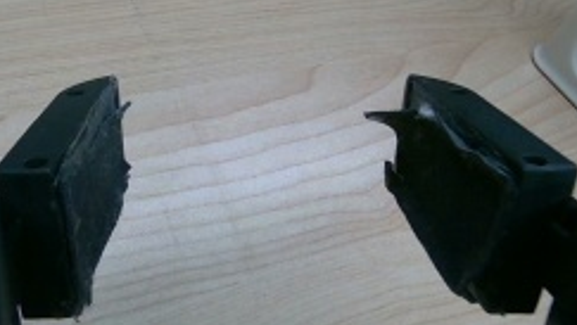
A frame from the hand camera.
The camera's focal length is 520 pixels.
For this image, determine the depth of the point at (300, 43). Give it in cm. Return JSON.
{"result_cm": 24.8}

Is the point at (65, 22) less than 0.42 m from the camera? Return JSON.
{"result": true}

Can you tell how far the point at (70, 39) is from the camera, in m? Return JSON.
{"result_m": 0.212}

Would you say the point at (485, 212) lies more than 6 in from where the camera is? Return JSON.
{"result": false}

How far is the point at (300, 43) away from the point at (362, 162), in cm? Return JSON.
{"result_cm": 7.0}

